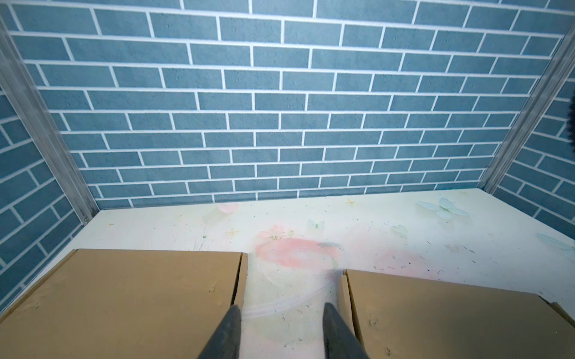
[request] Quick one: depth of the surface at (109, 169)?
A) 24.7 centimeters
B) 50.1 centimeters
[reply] B) 50.1 centimeters
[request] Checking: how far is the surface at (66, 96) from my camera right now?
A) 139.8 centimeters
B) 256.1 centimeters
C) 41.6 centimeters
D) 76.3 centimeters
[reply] C) 41.6 centimeters
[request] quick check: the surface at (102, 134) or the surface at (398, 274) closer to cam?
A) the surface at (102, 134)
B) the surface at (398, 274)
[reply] B) the surface at (398, 274)
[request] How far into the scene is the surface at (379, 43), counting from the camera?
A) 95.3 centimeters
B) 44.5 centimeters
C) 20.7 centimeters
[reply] B) 44.5 centimeters
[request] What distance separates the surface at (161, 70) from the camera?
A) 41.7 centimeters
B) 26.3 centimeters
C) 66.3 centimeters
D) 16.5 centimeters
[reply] A) 41.7 centimeters
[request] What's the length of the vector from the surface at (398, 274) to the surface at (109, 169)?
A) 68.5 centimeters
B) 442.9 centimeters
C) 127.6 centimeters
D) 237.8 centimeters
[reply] A) 68.5 centimeters
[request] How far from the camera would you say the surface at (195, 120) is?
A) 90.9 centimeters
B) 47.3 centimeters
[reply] B) 47.3 centimeters
